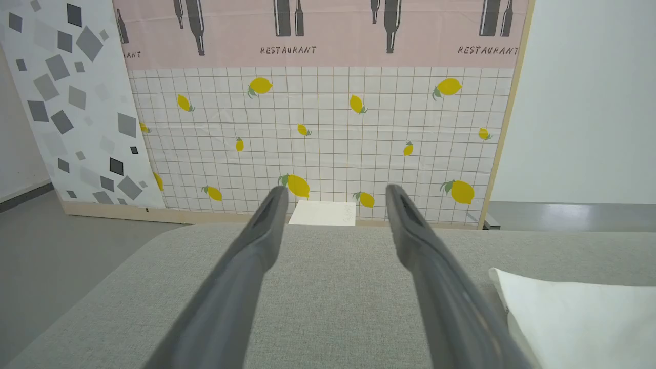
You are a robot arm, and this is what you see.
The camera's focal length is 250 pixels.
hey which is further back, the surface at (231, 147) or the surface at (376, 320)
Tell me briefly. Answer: That would be the surface at (231, 147).
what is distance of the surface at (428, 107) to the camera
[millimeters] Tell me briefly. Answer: Its depth is about 803 mm.
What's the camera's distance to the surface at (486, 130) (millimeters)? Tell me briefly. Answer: About 808 mm from the camera.
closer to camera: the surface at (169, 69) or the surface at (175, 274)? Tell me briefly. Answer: The surface at (175, 274) is closest.
